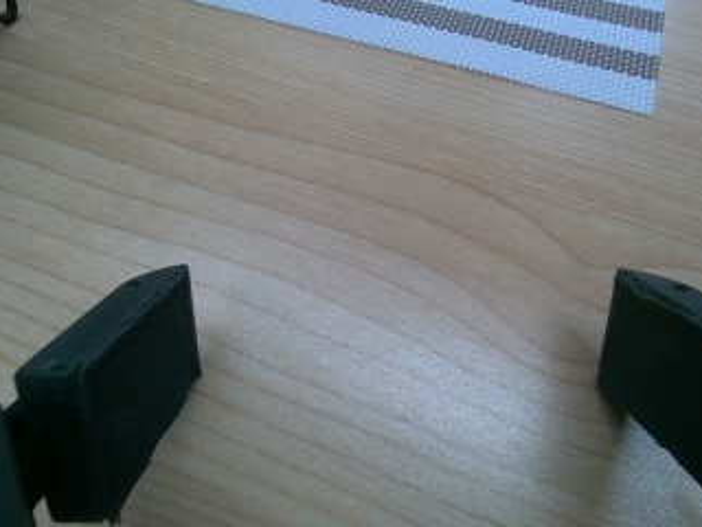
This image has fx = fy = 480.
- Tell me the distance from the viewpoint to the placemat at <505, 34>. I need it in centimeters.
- 14.8cm from the camera.
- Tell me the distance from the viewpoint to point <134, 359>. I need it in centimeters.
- 7.0cm from the camera.
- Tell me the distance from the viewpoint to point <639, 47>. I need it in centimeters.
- 14.6cm from the camera.
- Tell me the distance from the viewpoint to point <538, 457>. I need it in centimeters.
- 9.3cm from the camera.
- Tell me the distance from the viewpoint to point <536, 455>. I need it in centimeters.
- 9.4cm from the camera.
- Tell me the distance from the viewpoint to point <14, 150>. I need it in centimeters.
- 13.0cm from the camera.
